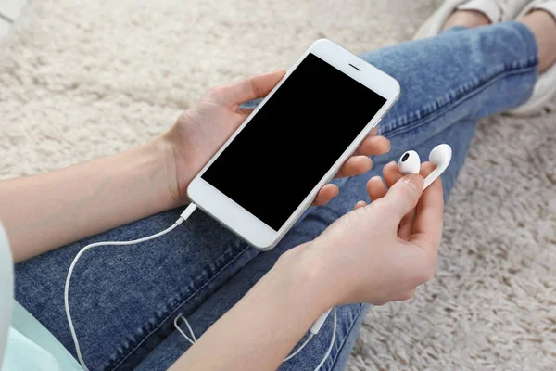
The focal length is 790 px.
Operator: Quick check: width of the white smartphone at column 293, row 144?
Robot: 73 mm.
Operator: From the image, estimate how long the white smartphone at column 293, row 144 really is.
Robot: 153 mm.
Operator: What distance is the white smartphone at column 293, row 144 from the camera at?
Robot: 565 mm.
